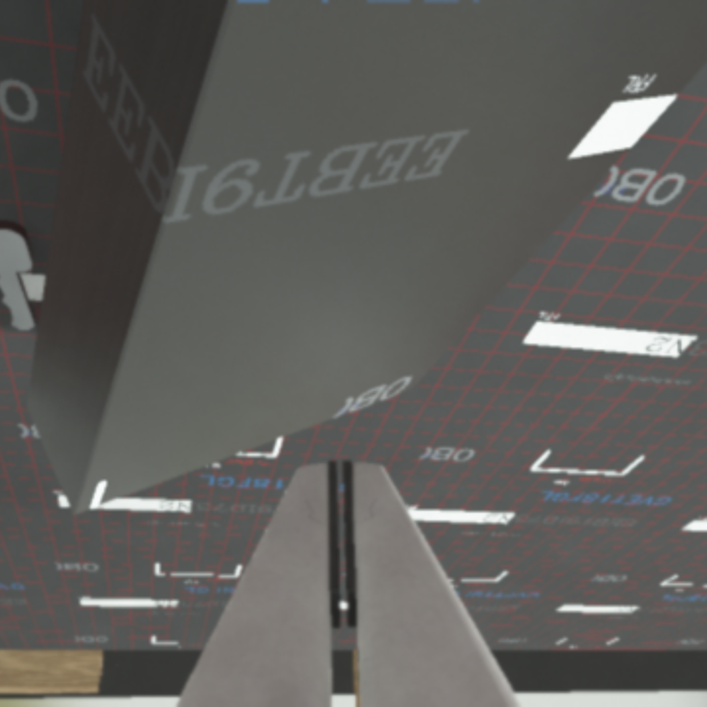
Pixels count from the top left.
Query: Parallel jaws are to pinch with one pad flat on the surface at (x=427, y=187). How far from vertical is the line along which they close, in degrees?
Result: 29
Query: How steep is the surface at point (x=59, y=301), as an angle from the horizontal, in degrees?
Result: 61
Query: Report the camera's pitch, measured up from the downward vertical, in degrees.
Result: 57
